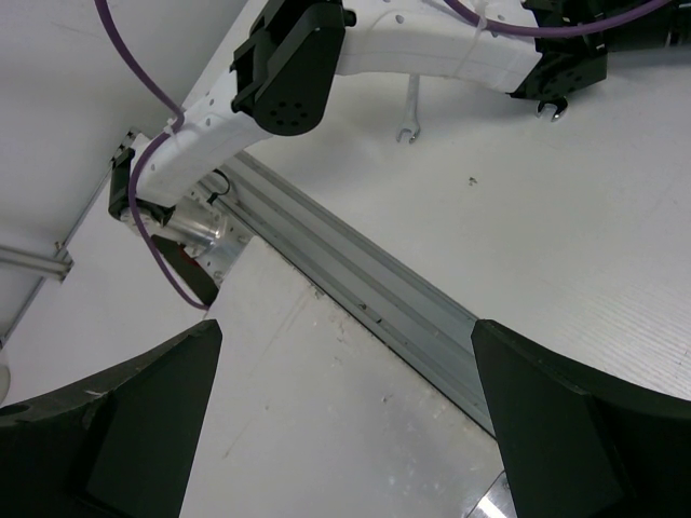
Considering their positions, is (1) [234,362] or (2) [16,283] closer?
(1) [234,362]

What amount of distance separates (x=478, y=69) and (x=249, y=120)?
0.211 metres

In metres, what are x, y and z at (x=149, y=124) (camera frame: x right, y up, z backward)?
(-0.406, 0.277, -0.850)

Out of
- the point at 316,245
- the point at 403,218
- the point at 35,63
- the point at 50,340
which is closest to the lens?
the point at 403,218

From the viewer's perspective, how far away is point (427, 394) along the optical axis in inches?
16.47

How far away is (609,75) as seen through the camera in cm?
41.1

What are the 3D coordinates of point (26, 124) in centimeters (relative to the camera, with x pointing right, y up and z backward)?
(-55.5, 23.5, -71.9)

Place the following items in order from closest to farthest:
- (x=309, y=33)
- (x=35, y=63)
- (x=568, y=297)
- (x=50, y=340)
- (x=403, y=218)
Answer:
(x=309, y=33)
(x=568, y=297)
(x=403, y=218)
(x=35, y=63)
(x=50, y=340)

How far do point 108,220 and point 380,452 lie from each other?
658mm

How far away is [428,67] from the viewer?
366 millimetres

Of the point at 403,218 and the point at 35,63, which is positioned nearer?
the point at 403,218

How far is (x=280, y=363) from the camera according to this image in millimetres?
514

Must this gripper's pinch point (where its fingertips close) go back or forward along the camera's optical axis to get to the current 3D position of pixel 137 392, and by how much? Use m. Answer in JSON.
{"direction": "back", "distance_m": 0.057}

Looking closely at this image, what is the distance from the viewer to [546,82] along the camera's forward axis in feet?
1.275

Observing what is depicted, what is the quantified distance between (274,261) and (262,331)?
0.301ft

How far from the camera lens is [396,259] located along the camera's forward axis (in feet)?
1.563

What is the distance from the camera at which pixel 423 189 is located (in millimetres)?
481

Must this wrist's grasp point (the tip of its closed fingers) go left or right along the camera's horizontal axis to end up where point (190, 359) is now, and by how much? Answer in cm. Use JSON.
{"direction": "left", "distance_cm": 4.4}

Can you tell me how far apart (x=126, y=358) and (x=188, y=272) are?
178mm

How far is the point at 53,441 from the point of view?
6.6 centimetres

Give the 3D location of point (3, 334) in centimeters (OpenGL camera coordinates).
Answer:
(-72.1, -15.0, -87.3)

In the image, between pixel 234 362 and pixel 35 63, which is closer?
pixel 234 362

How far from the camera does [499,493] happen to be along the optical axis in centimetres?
34.5

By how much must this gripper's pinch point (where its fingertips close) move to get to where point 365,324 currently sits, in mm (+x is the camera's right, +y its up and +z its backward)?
(18, -47, -328)

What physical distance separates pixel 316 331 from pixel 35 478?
1.441 ft

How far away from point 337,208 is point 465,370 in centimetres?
24.8

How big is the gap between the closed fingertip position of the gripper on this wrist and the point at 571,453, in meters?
0.080
